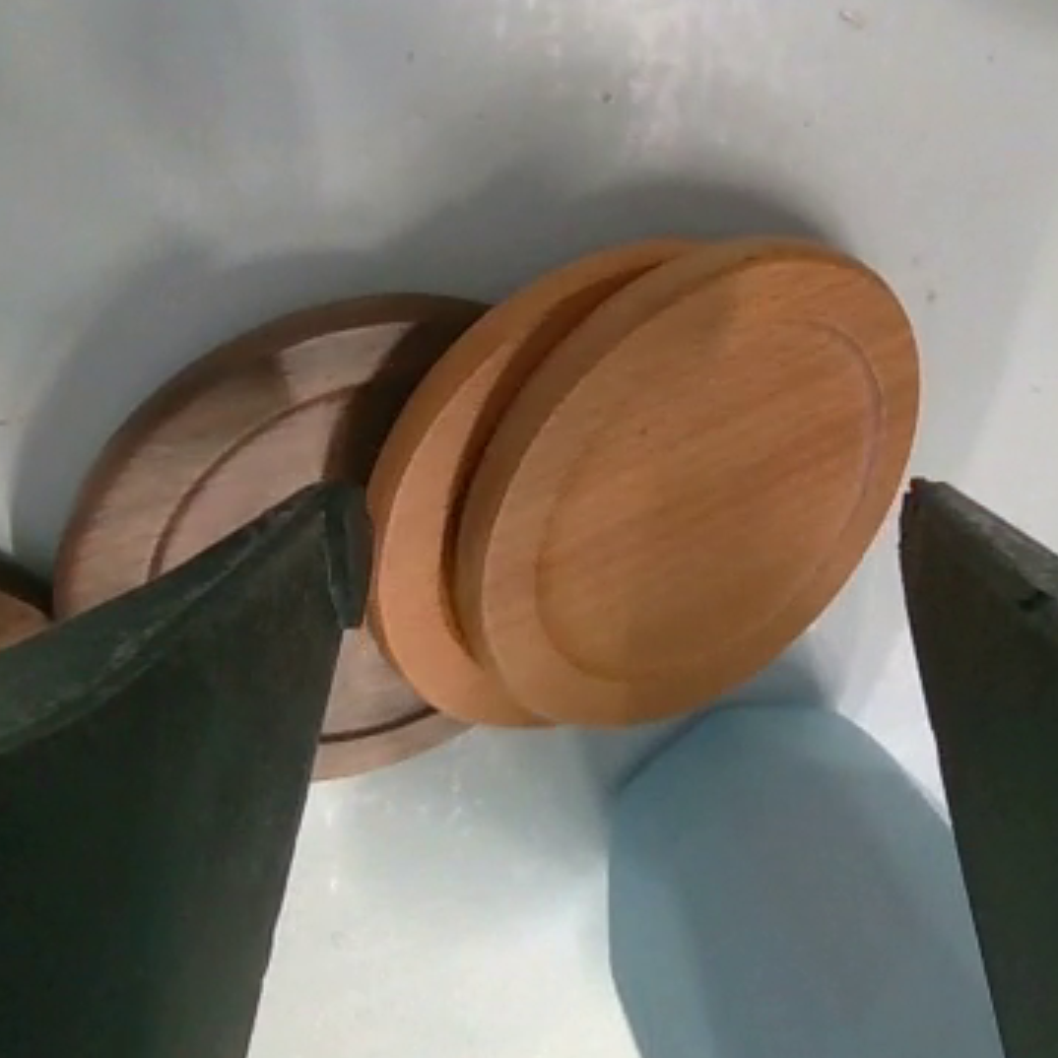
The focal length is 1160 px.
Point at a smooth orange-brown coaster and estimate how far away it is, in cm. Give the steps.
Pixel: (690, 480)
Edges: (503, 680), (876, 276)
Apparent span = sqrt((876 - 503)**2 + (680 - 276)**2) = 550 px
Physical span ~ 8.8 cm
Distance from the camera = focal length * physical span / apparent span = 1160 * 8.8 / 550 = 18.6 cm
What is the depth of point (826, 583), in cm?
21.8
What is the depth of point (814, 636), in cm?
25.1
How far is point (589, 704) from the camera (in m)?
0.194
